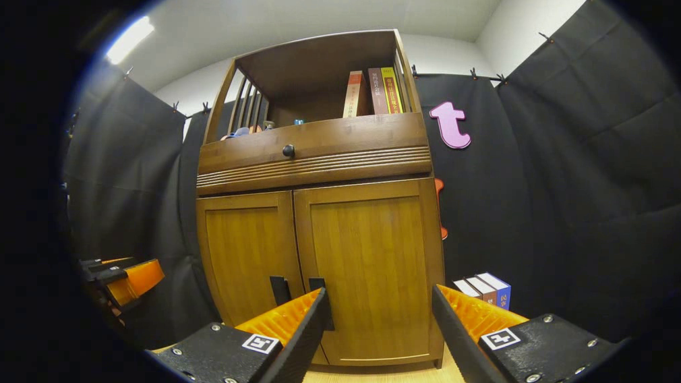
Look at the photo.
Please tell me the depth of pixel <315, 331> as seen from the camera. 11.2 cm
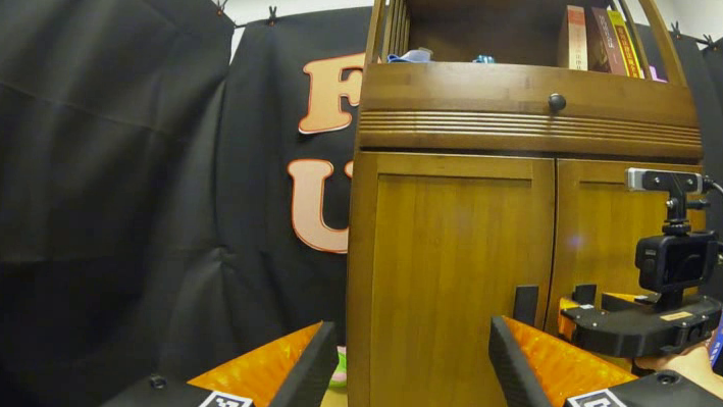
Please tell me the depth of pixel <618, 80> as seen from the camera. 37.1 cm
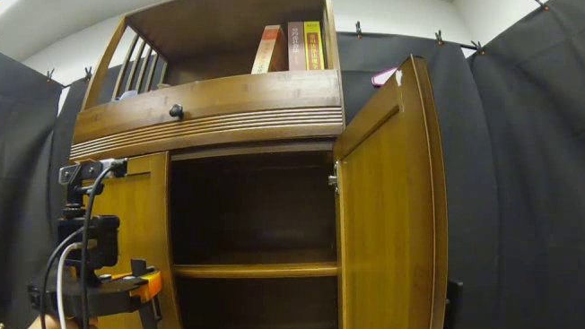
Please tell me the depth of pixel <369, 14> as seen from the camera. 132.6 cm
